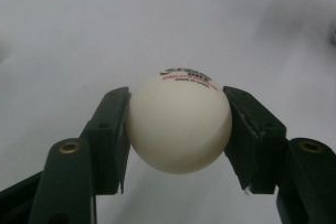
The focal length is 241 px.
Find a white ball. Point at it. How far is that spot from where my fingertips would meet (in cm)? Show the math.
Where the fingertips would meet: at (173, 107), depth ≈ 11.4 cm
White ball: at (178, 122), depth ≈ 6.9 cm
Ahead = object depth − fingertip depth = 6.9 − 11.4 = -4.5 cm
Right of the fingertips ≈ -0.2 cm
Down from the fingertips ≈ 0.2 cm
Distance = √(ahead² + right² + down²) = √((-4.5)² + (-0.2)² + 0.2²) = 4.5 cm
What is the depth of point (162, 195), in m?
0.15
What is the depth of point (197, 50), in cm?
23.0
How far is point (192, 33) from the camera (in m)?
0.24
